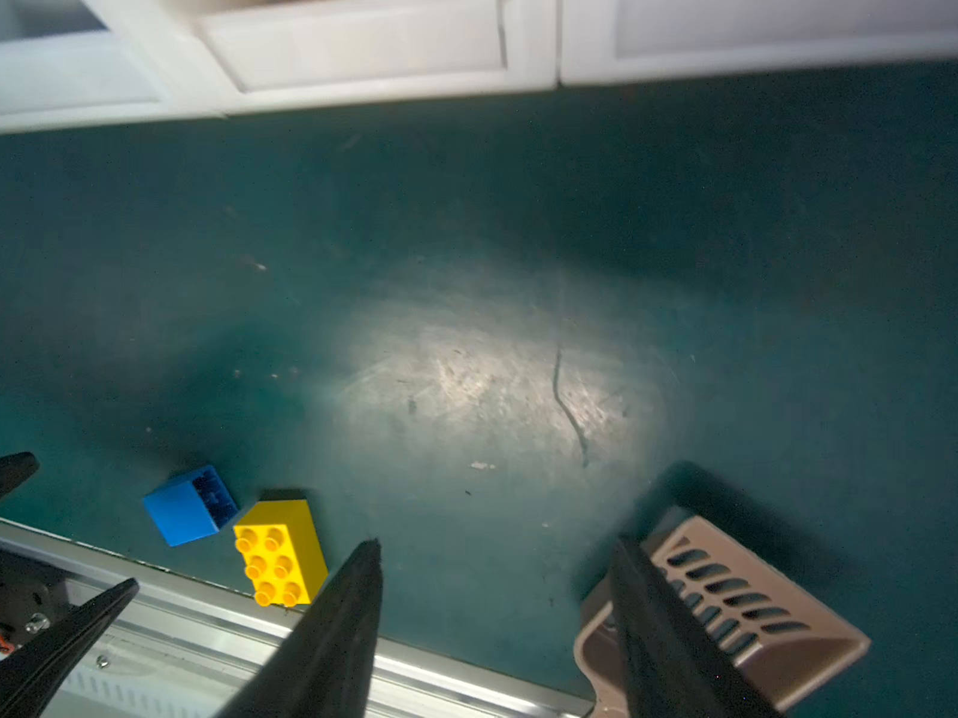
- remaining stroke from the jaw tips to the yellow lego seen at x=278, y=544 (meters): 0.077
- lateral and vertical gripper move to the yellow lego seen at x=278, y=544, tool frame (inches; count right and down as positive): [-4.1, 3.6]
